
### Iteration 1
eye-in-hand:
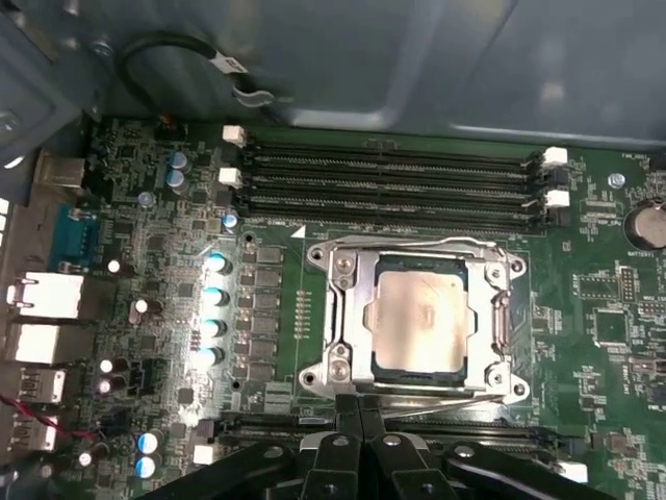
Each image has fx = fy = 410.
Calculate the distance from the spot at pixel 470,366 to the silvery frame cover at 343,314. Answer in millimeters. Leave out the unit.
59

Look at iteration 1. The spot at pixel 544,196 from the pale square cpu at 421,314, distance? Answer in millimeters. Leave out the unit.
78

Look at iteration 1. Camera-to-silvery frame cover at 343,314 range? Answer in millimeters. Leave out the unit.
183


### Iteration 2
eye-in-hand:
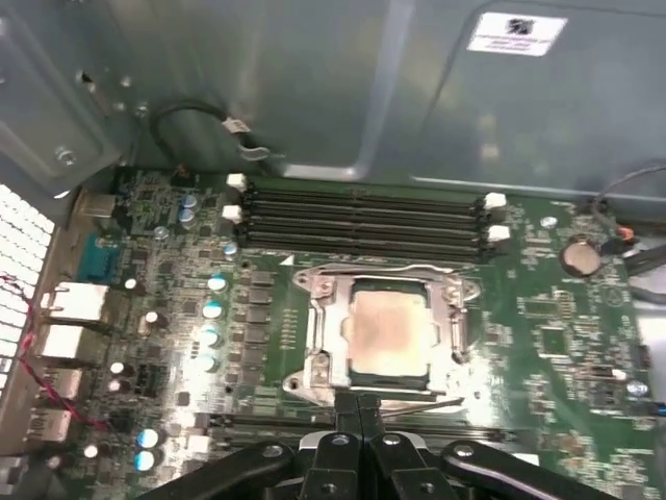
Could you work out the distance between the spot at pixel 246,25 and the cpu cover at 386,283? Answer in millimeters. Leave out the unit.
140

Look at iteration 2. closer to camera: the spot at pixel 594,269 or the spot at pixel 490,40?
spot at pixel 490,40

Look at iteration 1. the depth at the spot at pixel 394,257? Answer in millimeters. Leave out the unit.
188

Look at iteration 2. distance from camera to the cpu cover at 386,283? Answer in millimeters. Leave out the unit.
227

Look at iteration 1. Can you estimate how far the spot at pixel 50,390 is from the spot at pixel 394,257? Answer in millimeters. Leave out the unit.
153

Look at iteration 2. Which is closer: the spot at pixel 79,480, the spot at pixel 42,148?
spot at pixel 42,148

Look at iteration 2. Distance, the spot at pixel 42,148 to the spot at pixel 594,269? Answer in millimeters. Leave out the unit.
279

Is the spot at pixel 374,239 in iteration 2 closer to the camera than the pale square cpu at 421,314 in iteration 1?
No.

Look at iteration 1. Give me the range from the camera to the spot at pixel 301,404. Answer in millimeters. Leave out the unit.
180

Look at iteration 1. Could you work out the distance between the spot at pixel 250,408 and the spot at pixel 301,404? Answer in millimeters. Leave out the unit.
22

